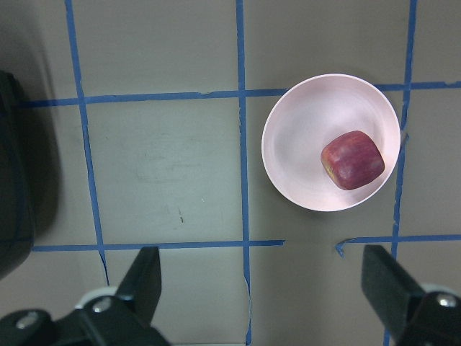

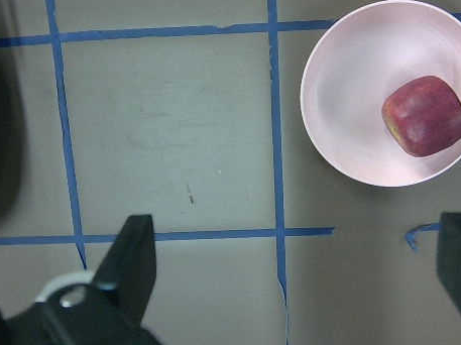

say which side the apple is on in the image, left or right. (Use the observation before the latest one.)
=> Right.
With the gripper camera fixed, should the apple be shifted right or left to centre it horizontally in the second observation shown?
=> Left.
